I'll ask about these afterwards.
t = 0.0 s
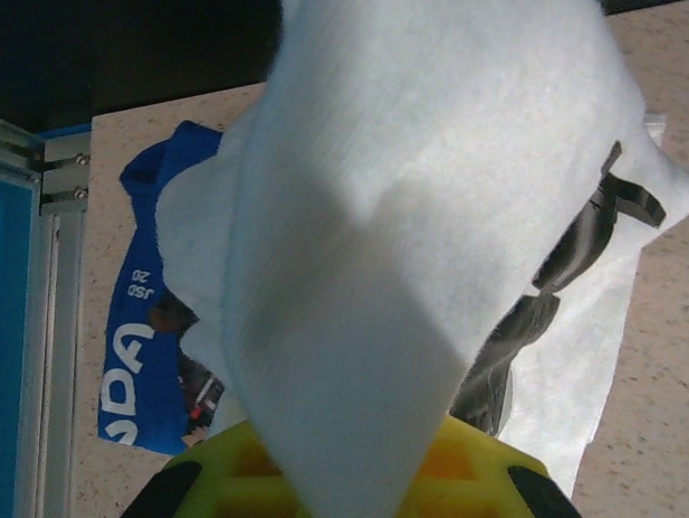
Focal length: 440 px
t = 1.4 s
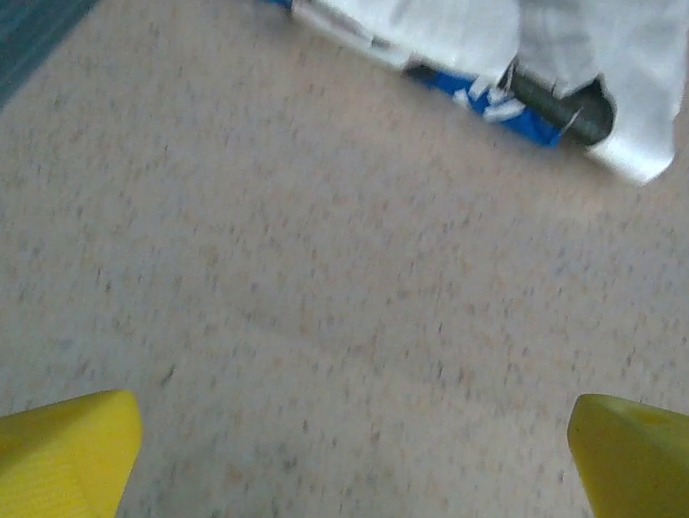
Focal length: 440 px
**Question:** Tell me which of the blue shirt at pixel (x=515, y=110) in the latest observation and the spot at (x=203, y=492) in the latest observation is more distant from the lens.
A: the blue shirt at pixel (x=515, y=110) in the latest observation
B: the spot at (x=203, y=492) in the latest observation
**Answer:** A

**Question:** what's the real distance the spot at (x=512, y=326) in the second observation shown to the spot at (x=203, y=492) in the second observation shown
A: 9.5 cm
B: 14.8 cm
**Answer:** B

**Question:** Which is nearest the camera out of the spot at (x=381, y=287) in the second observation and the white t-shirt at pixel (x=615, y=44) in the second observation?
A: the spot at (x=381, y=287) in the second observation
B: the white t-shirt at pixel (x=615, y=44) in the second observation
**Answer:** A

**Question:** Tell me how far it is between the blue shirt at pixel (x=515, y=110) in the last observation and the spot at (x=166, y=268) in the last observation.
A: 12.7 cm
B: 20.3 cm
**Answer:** B

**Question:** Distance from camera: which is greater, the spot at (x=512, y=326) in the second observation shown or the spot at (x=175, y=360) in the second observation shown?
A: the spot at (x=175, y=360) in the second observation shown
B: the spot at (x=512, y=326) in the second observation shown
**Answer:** B

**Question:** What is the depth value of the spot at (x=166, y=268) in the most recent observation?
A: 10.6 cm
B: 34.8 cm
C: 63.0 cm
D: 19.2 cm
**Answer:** D

